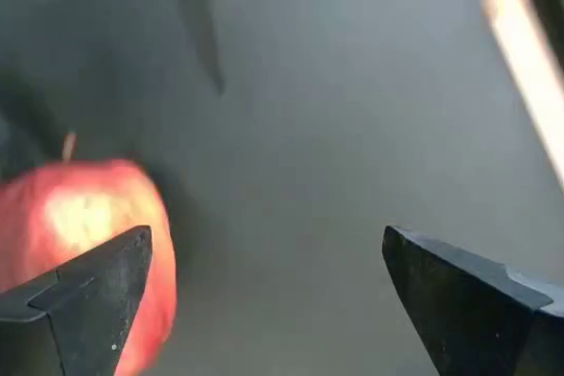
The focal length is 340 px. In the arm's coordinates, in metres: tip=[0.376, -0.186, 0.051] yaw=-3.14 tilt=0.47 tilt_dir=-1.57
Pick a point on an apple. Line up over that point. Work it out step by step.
Apple: pixel (59, 251)
Spot straight below the gripper: (268, 239)
Offset right in the picture: about -0.067 m
Offset up in the picture: about -0.002 m
Picture right, in the arm's axes = (cos(yaw), sin(yaw)) = (cos(-3.14), sin(-3.14)) = (-1.000, -0.002)
Picture up, in the arm's axes = (-sin(yaw), cos(yaw)) = (0.002, -1.000)
Move = offset right * picture right + offset up * picture up = -0.067 * (-1.000, -0.002) + (-0.002) * (0.002, -1.000) = (0.067, 0.002) m
New position = tip + move = (0.376, -0.186) + (0.067, 0.002) = (0.443, -0.184) m
Distance to move = sqrt(0.067^2 + 0.002^2) = 0.067 m
Already lined up (within 0.02 m)? 0.067 >= 0.02, so no
